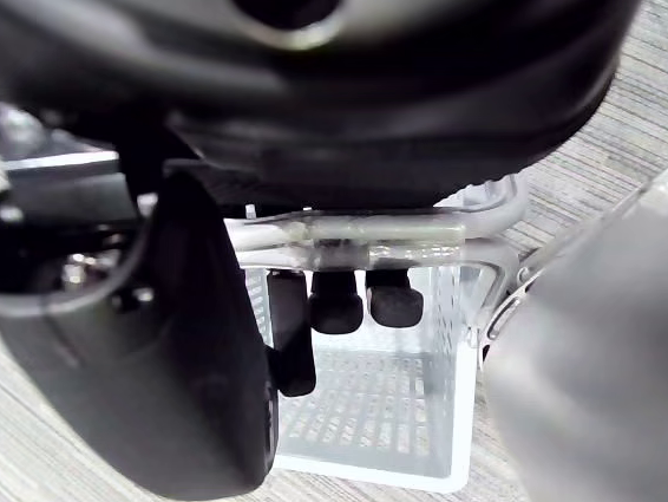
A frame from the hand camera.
What's the range from the camera to the point at (347, 320), in cm? Round it. Don't use digits. thirteen centimetres
Between the point at (632, 152) and the point at (248, 318), what's closest to the camera? the point at (248, 318)
Work out whether the point at (235, 203) or the point at (197, 333) is the more distant one. the point at (235, 203)
Quick one: depth of the point at (320, 422), in cm? Round it. Don't use digits. thirty-five centimetres
The point at (521, 167) is how far from the camera, in cm? Round it. Don't use digits. six centimetres
Determine the distance from the point at (347, 320) to the point at (235, 203). (in cm) Round it. Don't use digits. six centimetres
